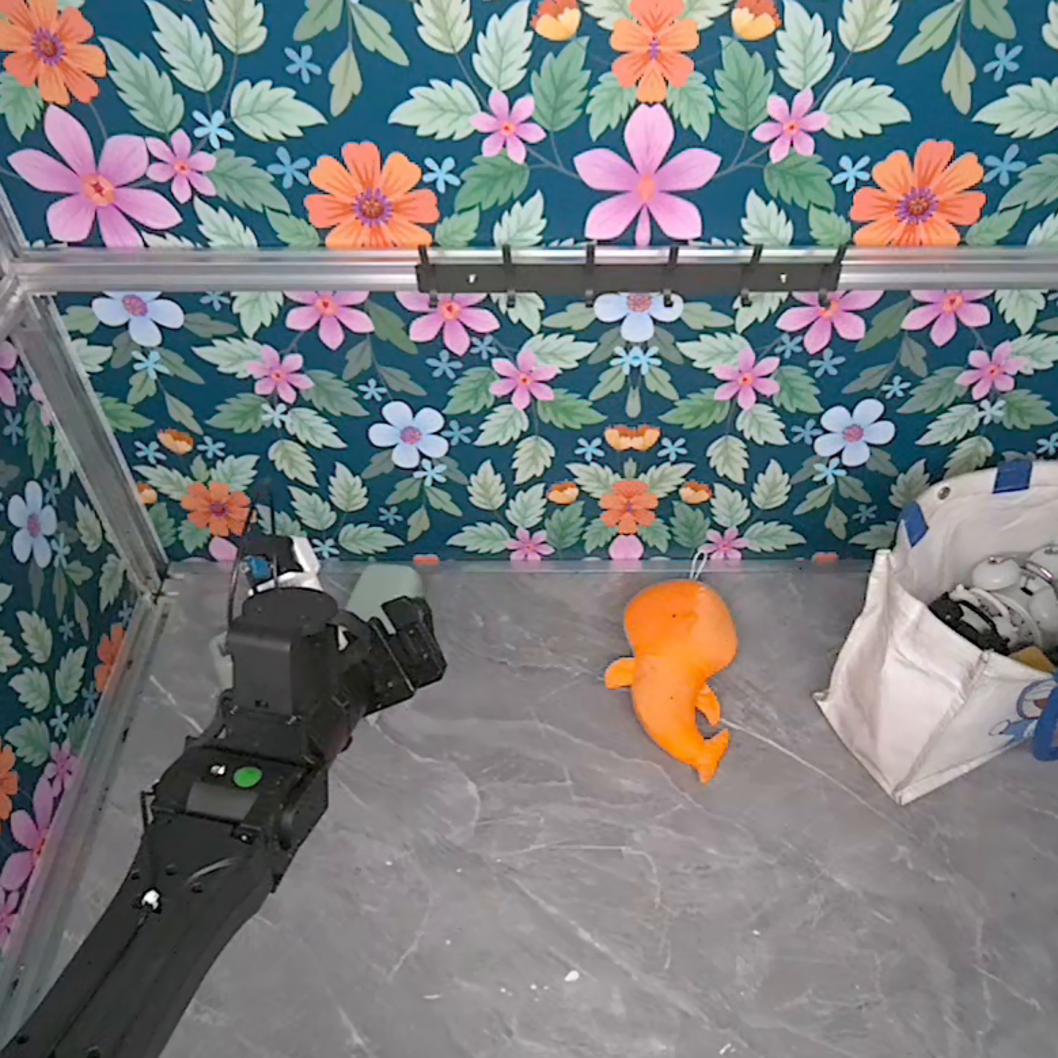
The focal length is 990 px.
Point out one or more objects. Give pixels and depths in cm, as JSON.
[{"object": "orange plush whale toy", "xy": [681, 634], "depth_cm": 105.4}]
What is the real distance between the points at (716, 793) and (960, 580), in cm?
35.7
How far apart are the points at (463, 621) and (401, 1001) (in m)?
0.450
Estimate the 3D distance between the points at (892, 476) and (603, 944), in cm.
64.6
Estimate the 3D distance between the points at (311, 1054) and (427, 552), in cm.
61.9
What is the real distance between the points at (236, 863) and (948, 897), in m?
0.698
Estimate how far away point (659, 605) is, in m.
1.082
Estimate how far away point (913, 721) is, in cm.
92.8
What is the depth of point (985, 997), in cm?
89.8
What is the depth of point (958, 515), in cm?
101.8
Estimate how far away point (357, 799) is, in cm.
103.3
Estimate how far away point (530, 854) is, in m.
0.990
